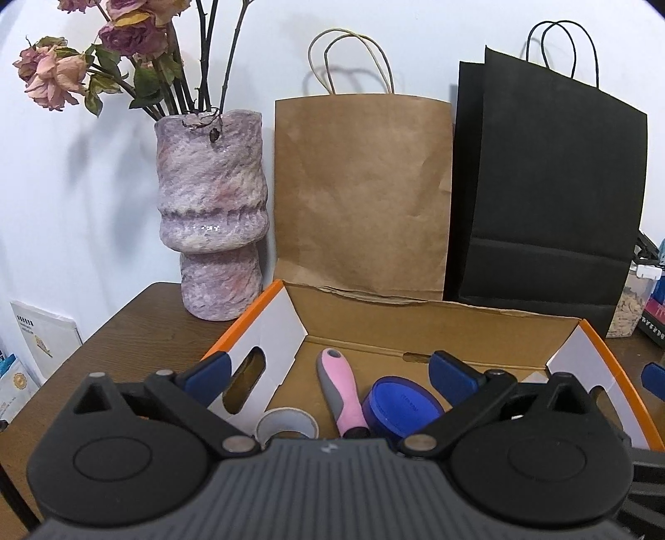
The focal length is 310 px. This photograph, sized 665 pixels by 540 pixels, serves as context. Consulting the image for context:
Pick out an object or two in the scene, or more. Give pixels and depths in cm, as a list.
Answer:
- brown paper bag (362, 191): 31.5 cm
- black paper bag (549, 187): 24.6 cm
- open cardboard box (416, 328): 29.0 cm
- round blue lid (401, 405): 21.0 cm

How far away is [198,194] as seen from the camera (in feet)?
0.895

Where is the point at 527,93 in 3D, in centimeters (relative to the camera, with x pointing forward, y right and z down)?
(21.7, 19.2, -17.9)

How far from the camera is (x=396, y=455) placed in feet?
0.185

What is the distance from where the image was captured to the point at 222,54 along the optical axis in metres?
0.316

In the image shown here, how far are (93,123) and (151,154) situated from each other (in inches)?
6.27

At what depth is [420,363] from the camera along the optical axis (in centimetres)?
29.4

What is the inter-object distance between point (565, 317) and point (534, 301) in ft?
0.164

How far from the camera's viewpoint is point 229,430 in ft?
0.211

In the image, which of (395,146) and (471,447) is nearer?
(471,447)

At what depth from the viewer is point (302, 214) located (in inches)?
13.52

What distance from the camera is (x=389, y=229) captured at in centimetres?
31.9

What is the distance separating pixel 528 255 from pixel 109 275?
660 mm

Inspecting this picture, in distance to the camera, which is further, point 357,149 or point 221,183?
point 357,149

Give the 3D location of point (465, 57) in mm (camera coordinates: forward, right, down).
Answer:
(288, 168, -274)

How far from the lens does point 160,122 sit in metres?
0.247

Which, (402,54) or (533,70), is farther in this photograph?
(402,54)

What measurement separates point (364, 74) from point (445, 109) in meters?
0.111
